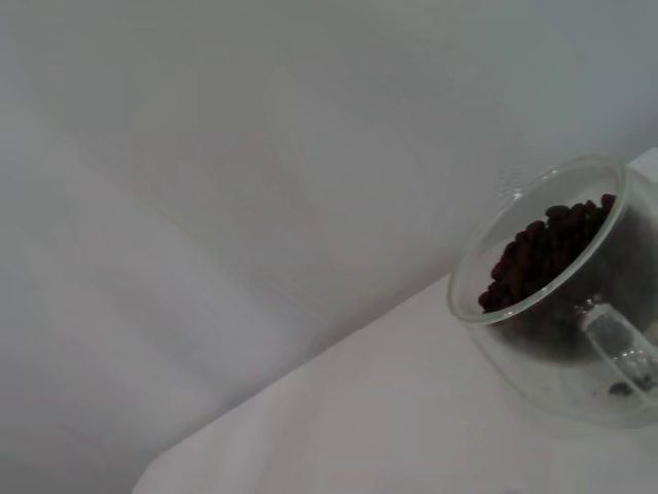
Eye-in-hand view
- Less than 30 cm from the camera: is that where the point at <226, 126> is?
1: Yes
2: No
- 2
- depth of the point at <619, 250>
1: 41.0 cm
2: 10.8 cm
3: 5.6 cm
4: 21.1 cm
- 4
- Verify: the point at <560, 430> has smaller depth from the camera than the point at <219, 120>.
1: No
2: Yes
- 2
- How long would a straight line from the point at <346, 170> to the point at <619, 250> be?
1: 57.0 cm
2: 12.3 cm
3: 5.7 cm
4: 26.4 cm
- 4
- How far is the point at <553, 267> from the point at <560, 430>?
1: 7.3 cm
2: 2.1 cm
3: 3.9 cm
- 1
